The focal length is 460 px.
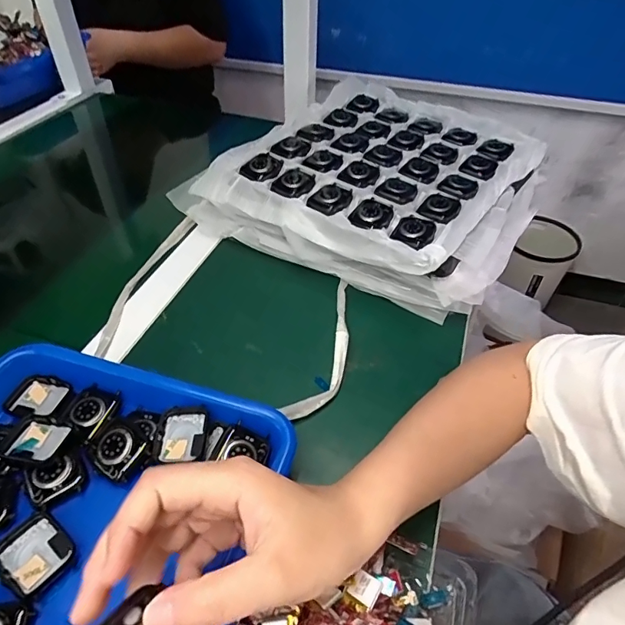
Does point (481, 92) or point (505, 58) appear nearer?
point (505, 58)

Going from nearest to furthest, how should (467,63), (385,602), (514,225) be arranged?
(385,602), (514,225), (467,63)

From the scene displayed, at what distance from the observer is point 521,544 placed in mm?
754

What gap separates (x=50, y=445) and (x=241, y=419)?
0.13 m

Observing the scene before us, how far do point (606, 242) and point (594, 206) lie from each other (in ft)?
0.39

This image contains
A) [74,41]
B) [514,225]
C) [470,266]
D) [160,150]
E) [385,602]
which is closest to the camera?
[385,602]

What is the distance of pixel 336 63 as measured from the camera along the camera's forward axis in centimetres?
110.7

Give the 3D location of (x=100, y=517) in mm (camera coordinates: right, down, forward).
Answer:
(-137, 133, 301)

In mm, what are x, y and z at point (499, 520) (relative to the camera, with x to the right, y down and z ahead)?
(309, 345, 769)

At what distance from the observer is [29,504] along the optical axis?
0.30 m

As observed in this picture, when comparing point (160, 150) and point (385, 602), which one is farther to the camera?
point (160, 150)

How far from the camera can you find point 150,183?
132.8 centimetres

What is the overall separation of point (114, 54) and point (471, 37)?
0.71m

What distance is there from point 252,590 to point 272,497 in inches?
1.53

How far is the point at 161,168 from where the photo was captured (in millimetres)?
1315

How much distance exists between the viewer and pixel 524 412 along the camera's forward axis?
32.9 cm

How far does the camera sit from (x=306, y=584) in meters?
0.21

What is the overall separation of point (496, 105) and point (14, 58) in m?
0.87

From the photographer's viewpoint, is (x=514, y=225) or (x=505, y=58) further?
(x=505, y=58)

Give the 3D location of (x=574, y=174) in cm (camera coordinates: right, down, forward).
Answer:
(57.9, -30.4, 102.5)

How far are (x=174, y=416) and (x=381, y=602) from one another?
18.4 centimetres

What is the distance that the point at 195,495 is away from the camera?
0.21m

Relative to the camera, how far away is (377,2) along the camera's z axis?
2.858ft
